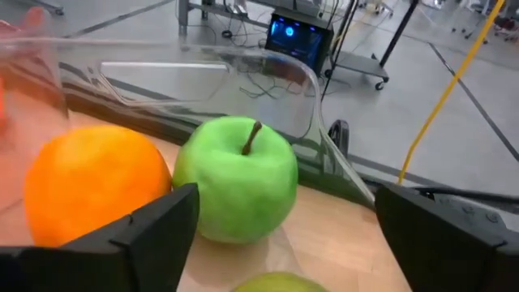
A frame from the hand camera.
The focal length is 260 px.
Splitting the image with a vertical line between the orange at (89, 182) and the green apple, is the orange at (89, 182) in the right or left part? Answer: Left
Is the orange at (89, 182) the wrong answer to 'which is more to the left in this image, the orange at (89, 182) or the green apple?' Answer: No
